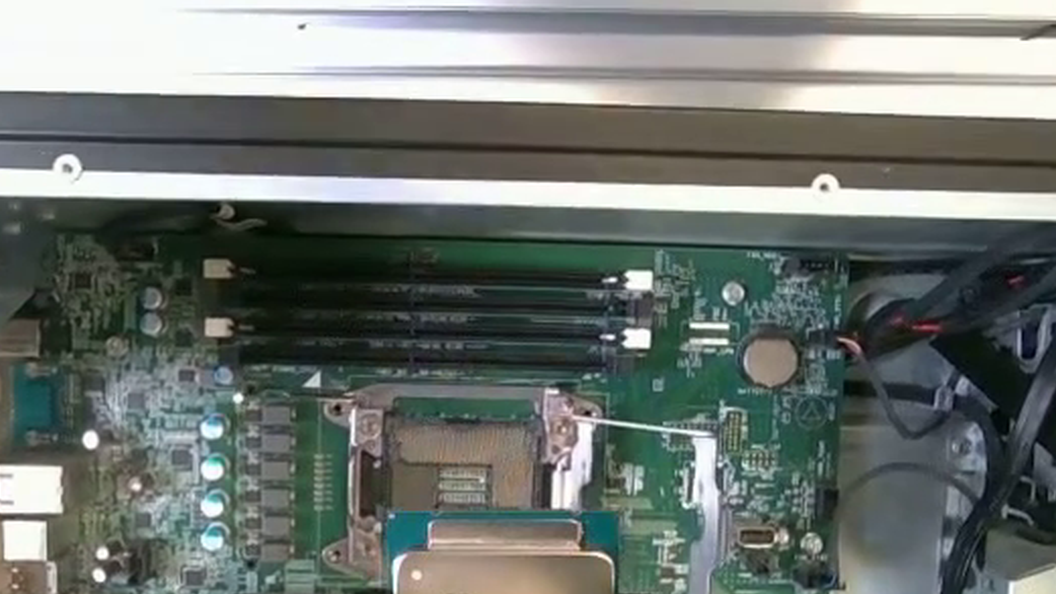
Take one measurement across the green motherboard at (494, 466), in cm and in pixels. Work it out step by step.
Physical size ≈ 28.3 cm
Endpoints: (82, 459), (834, 472)
Apparent size = √((834 − 82)² + (472 − 459)²) = 752 px
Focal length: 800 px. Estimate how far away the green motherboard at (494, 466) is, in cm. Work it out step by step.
Distance = focal length × physical size / apparent size = 800 × 28.3 / 752 = 30.1 cm
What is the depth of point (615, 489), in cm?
30.0
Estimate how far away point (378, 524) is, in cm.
29.4
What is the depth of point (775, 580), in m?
0.304
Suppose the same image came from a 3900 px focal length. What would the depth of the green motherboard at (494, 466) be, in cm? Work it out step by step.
Distance = focal length × physical size / apparent size = 3900 × 28.3 / 752 = 146.8 cm
